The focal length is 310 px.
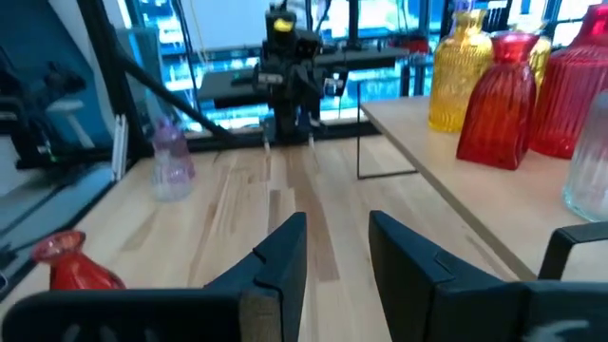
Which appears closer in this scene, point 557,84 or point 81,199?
point 557,84

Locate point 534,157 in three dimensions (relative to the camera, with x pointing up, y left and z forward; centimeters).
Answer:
(1.4, -21.0, 28.7)

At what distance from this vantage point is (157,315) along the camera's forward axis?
0.036m

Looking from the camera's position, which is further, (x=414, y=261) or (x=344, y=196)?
(x=344, y=196)

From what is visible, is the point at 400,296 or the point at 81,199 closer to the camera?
the point at 400,296

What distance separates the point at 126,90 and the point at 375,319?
67.8 centimetres

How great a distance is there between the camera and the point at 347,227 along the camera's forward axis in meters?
0.451

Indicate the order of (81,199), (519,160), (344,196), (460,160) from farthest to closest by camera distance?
(81,199) → (344,196) → (460,160) → (519,160)

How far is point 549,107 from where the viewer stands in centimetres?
27.8

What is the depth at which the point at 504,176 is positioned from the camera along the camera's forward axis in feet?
0.856

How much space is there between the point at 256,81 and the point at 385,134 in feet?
0.851

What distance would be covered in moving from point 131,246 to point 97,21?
1.528 ft

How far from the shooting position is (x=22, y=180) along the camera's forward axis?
725 millimetres

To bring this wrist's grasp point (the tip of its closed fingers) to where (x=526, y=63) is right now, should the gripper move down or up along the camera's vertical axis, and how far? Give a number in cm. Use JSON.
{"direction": "up", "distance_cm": 10.8}

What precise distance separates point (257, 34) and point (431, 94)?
9.856 ft

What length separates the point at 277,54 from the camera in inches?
22.57

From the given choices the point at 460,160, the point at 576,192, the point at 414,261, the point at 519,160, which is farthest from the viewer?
the point at 460,160

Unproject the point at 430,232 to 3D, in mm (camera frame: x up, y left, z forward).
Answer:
(-84, -167, 427)

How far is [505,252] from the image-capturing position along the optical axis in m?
0.186

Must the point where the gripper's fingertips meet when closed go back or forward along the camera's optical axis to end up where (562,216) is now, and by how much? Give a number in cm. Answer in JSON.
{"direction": "forward", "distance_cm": 9.8}

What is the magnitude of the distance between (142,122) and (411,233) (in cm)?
78.1

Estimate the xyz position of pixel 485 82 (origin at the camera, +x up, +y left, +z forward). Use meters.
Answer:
(0.077, -0.150, 0.261)

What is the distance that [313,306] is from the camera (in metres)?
0.331

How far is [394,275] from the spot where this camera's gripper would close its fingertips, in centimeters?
3.2

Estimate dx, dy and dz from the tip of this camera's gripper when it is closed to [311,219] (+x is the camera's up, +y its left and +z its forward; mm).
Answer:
(-55, 9, 365)

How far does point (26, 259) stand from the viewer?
419 mm

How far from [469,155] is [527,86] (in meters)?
0.071
